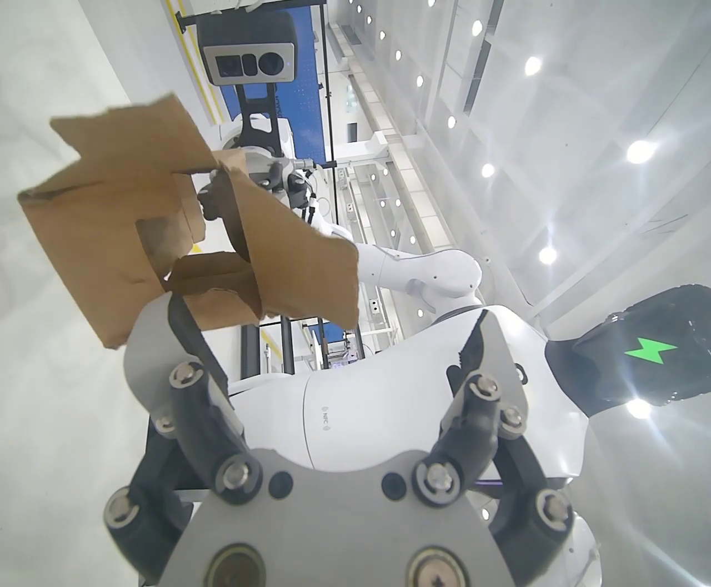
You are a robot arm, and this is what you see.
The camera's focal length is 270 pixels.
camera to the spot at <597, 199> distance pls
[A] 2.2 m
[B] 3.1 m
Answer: B
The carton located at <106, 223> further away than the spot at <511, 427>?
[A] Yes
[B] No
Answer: A
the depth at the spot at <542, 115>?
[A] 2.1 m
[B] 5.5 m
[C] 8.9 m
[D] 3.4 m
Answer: D
